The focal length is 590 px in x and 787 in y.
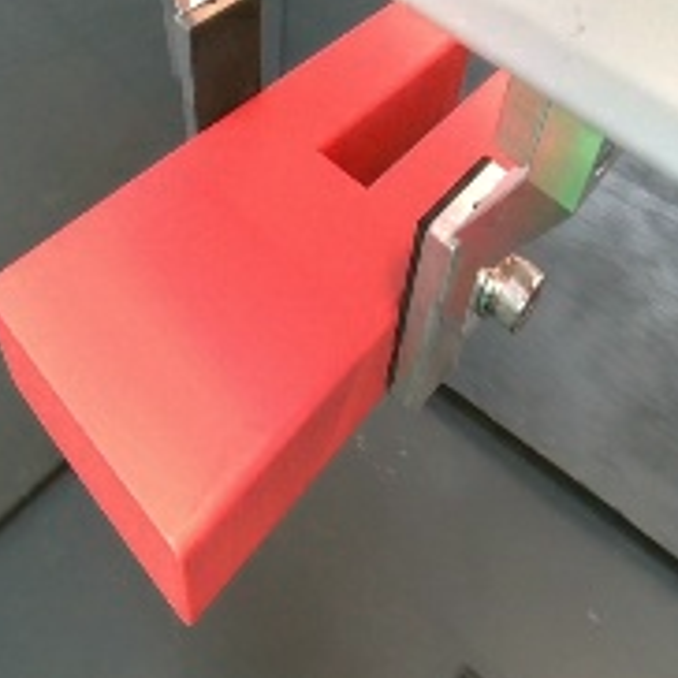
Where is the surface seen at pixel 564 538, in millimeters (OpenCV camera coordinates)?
(116, 78, 313)

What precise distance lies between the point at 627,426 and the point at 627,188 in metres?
0.095

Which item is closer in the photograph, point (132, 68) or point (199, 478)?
point (199, 478)

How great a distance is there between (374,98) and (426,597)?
0.191 metres

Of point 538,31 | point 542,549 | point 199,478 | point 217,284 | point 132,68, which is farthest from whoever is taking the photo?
point 132,68

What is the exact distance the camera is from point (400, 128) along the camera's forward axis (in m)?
0.178

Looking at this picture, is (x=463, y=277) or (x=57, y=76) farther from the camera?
(x=57, y=76)

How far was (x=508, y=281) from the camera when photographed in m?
0.114

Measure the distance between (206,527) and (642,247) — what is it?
0.295 metres

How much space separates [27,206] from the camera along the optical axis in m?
0.294

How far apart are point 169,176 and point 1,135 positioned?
8.20 inches

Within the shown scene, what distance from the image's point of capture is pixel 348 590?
0.930ft

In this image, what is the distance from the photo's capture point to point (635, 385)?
1.036 ft

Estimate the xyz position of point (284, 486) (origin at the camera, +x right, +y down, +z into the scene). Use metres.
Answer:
(-0.011, 0.022, 0.115)

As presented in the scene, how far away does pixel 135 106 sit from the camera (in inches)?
13.34

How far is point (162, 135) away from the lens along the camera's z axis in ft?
1.144

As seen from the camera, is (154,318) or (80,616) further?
(80,616)

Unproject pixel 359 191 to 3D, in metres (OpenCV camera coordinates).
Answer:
(0.005, -0.026, 0.144)

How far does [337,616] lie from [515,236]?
0.661 ft

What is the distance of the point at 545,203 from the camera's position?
0.344 feet

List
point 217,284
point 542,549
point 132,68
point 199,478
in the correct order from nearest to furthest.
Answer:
point 199,478 → point 217,284 → point 542,549 → point 132,68

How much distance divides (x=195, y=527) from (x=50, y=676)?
205mm

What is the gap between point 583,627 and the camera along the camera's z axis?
28.7 cm
